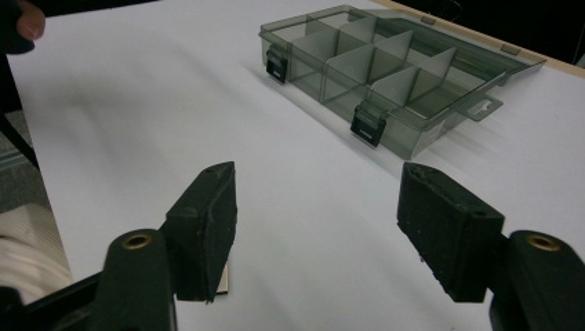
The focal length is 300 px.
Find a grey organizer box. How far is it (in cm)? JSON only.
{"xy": [399, 73], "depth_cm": 24.0}
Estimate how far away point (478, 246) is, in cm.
7.1
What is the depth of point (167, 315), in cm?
4.8
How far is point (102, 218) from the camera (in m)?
0.184
